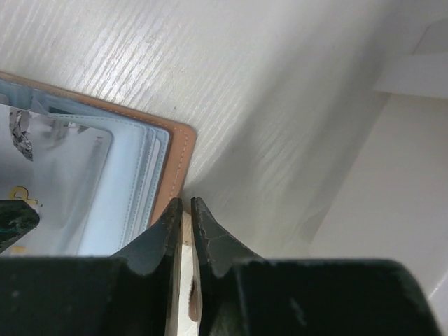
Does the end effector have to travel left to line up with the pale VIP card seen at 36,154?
Yes.
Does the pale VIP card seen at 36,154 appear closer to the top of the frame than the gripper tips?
Yes.
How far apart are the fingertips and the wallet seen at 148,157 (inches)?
About 1 in.
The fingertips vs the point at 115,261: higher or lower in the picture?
Higher.
